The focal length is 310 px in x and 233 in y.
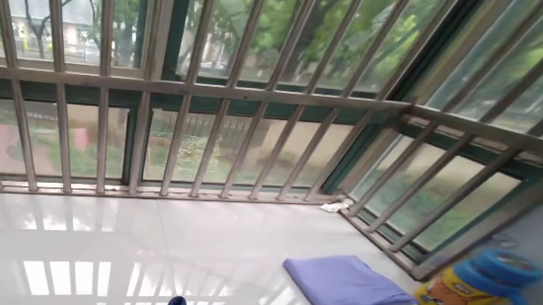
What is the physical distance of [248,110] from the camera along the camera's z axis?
0.916 meters

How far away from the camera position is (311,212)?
115.5 centimetres

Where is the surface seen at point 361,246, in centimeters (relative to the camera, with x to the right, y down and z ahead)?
(26.8, 38.6, 105.6)

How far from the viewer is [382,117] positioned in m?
1.134

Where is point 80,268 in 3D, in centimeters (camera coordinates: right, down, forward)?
(-76.3, 62.3, 103.4)

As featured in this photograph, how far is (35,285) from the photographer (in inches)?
38.90

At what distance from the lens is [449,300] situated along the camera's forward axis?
74.8cm

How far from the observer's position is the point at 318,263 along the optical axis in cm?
79.0

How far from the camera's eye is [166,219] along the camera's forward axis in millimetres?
1013

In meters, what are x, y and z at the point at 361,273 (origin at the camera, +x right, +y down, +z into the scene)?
(0.214, 0.383, 0.803)

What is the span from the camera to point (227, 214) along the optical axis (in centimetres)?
108.7

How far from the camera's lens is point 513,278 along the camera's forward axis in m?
0.716
